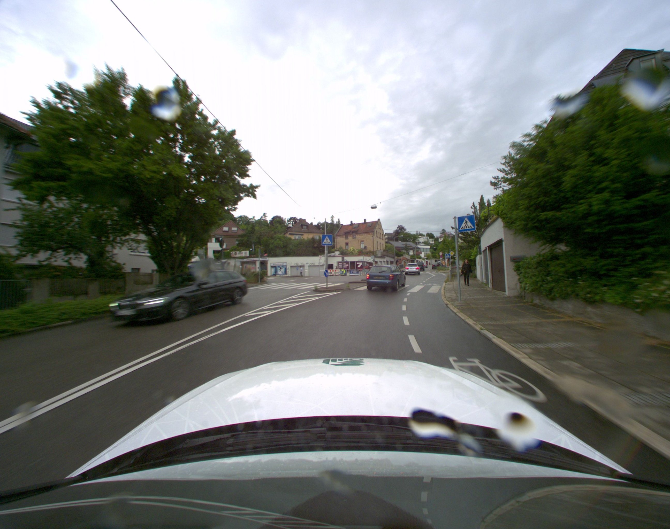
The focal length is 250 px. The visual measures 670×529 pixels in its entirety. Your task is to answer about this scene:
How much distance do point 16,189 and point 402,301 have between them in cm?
1468

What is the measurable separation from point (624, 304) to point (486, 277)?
11.3 m

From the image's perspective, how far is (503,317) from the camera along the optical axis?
6.46 m

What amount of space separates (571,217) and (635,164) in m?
1.15

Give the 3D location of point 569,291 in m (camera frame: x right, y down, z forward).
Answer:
(5.53, 0.68, 6.04)

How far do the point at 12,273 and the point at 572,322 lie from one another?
2127cm

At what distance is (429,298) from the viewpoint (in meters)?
10.7

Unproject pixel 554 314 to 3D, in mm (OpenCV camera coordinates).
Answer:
(5378, 1277, 6282)

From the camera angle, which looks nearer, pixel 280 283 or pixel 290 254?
pixel 280 283

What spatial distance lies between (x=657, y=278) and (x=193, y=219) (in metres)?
16.3

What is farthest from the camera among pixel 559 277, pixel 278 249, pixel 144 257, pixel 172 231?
pixel 278 249

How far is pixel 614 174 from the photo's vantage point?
4331 mm

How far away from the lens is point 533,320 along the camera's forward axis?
5.94 metres

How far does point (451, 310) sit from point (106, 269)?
19.4 meters

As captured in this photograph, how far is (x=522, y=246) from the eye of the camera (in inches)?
385

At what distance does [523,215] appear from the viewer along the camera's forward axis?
6.03m

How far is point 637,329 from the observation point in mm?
4582

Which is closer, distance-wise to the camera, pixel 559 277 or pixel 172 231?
pixel 559 277

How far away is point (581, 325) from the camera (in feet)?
17.1

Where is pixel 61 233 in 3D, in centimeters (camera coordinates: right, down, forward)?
(-1479, -157, 1333)

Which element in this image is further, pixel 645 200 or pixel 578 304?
pixel 578 304

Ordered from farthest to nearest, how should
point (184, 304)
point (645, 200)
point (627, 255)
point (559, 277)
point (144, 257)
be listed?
point (144, 257)
point (184, 304)
point (559, 277)
point (627, 255)
point (645, 200)

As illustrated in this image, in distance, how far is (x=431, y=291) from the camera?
1357 cm
